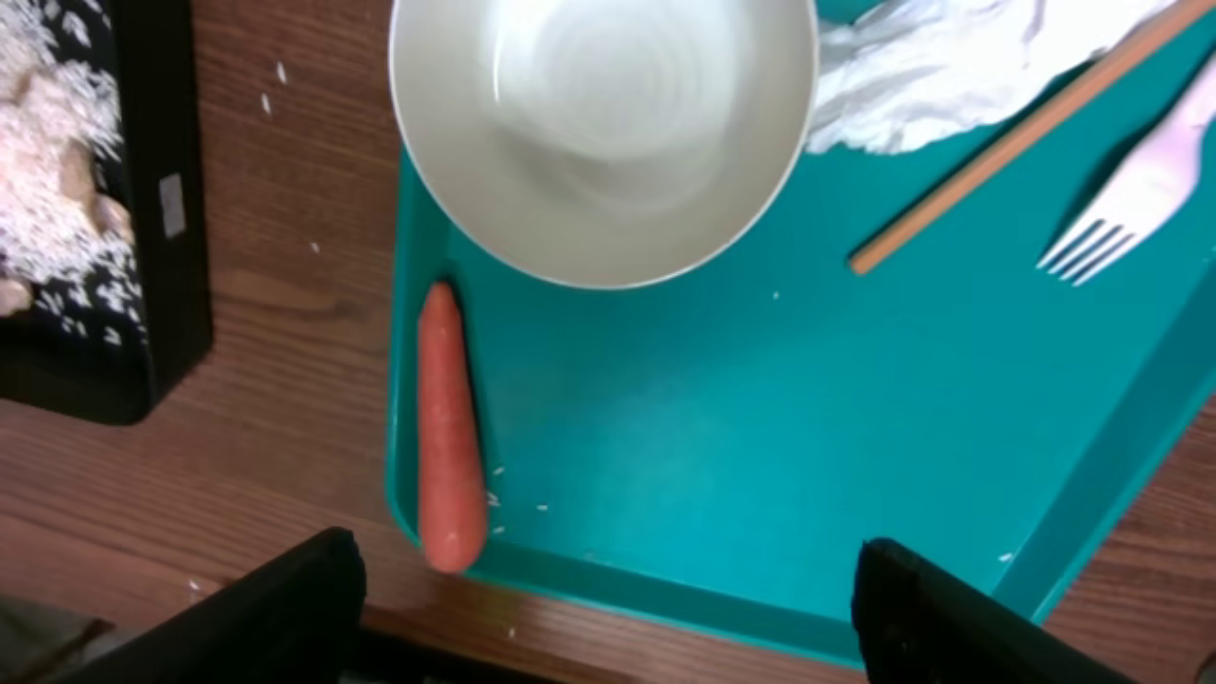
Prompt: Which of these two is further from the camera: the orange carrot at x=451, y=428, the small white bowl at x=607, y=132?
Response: The orange carrot, by depth.

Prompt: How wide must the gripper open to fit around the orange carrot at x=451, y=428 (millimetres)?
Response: Close to 24 millimetres.

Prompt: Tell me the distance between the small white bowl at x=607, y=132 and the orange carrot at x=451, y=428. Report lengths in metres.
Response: It's about 0.134 metres.

